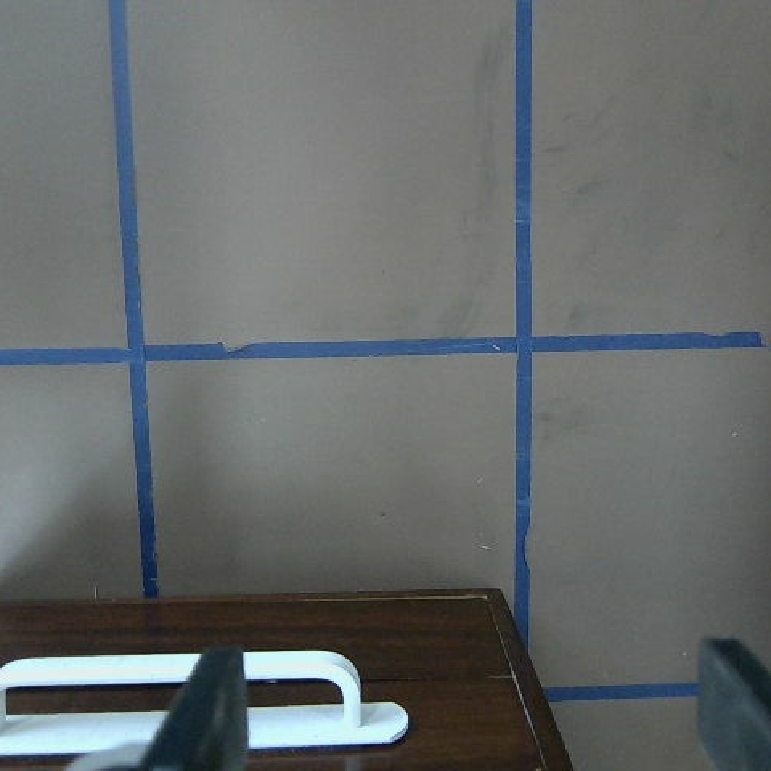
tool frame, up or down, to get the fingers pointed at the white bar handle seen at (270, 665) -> down
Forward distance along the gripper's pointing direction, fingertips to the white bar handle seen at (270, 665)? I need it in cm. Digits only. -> 15.3
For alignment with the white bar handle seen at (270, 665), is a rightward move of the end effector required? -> No
